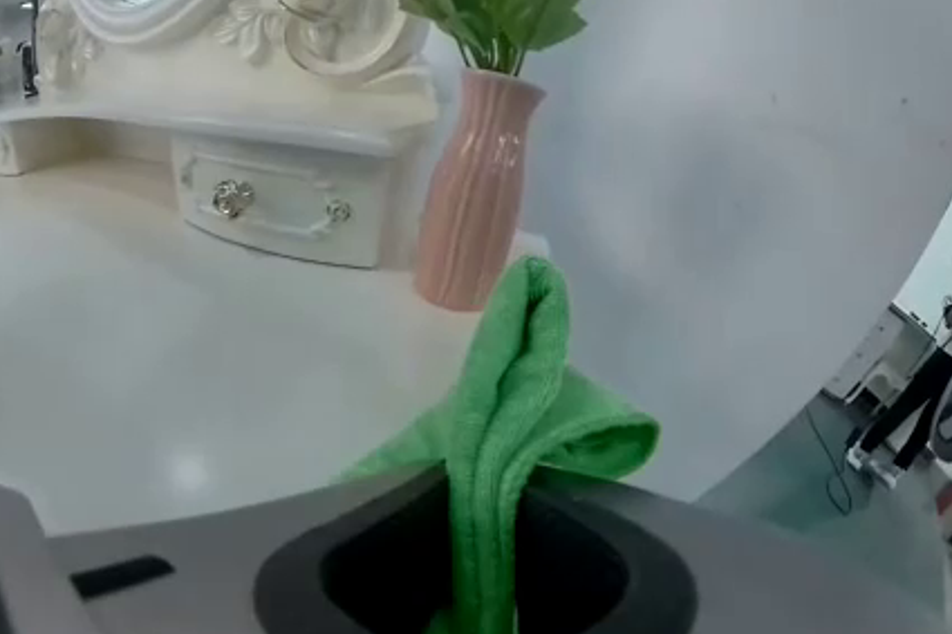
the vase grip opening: 4.8 centimetres
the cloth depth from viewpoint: 9.5 centimetres
